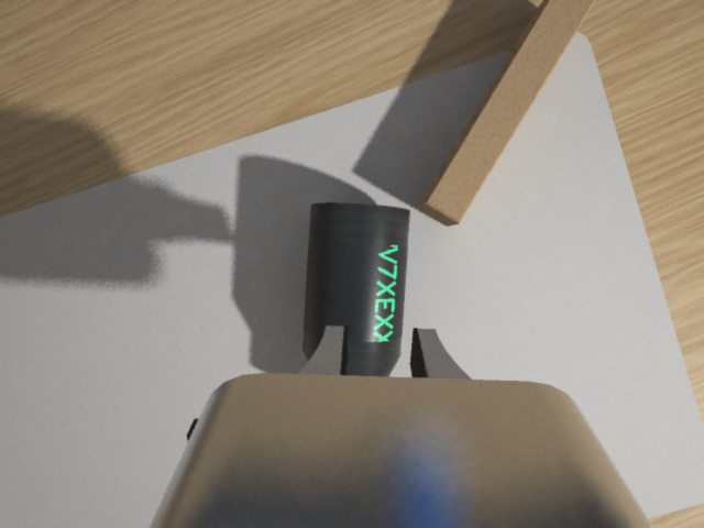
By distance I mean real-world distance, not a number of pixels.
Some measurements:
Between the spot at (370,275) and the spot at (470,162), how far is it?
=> 6.2 cm.
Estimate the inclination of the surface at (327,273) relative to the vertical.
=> 57°.
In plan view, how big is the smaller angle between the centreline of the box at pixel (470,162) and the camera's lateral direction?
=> 59°.
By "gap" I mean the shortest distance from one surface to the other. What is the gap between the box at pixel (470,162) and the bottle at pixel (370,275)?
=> 0.6 cm.
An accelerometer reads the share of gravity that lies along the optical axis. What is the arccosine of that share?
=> 3°.
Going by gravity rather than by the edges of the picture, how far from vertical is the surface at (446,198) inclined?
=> 90°.
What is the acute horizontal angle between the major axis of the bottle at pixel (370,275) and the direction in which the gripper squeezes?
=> 88°.
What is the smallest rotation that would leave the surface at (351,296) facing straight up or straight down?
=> 3°.
